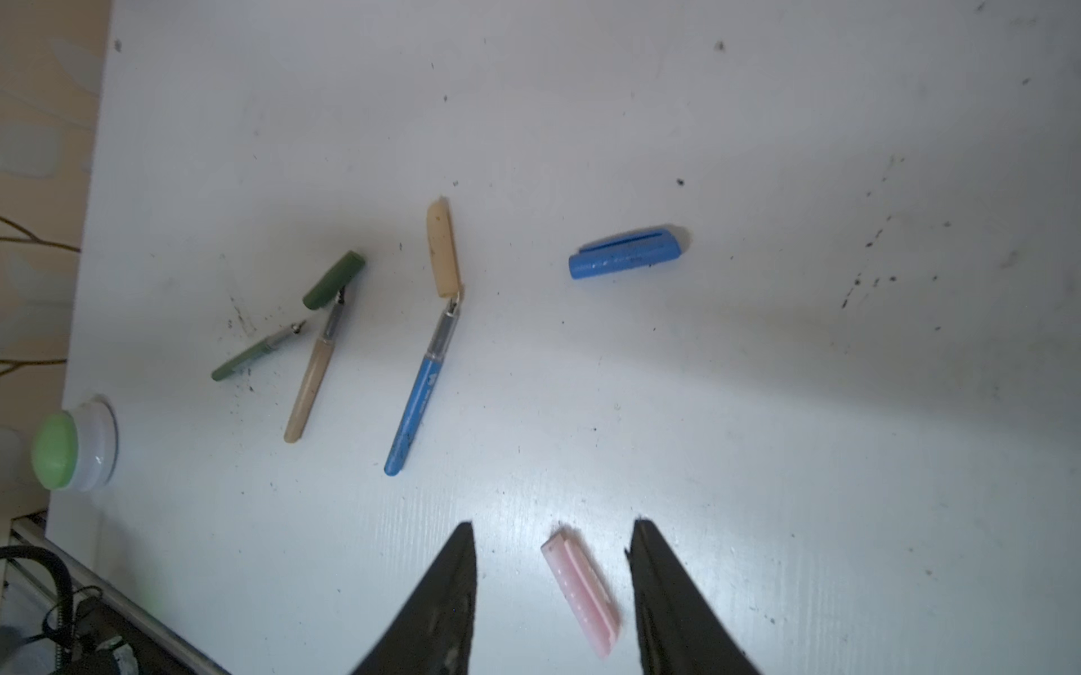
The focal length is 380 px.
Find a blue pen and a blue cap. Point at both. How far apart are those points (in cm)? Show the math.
Blue pen: at (441, 338), depth ~ 24.1 cm
Blue cap: at (647, 247), depth ~ 19.2 cm
Gap in the image plane ~ 12.7 cm
Depth gap = 24.1 - 19.2 = 4.9 cm
Straight-line distance = sqrt(gap in the image plane**2 + depth gap**2) = sqrt(12.7**2 + 4.9**2) = 13.6 cm
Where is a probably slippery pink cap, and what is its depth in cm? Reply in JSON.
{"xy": [580, 584], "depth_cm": 20.6}
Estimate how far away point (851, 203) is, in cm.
17.0
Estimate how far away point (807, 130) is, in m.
0.178
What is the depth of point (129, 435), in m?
0.388
